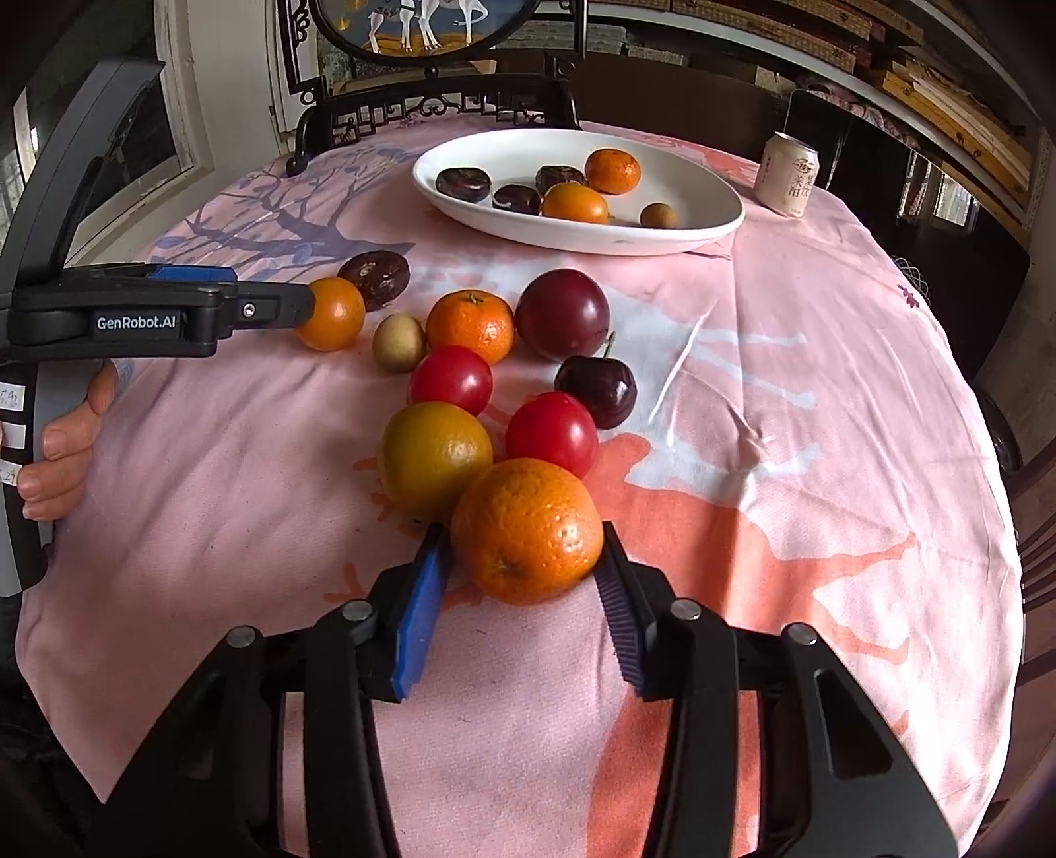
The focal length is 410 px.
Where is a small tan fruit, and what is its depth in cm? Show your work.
Pixel: (397, 346)
Opposite edges: (378, 364), (419, 323)
Apparent size = √((419 − 378)² + (364 − 323)²) = 58 px
Actual size ≈ 2.4 cm
Distance from the camera = focal length × actual size ÷ apparent size = 410 × 2.4 ÷ 58 = 17.0 cm
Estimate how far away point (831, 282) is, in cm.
23.7
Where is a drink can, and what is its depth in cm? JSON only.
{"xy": [786, 177], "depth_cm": 29.4}
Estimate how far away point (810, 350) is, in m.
0.188
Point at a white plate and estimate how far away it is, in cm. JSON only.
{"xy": [709, 210], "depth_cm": 26.2}
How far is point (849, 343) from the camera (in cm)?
19.5
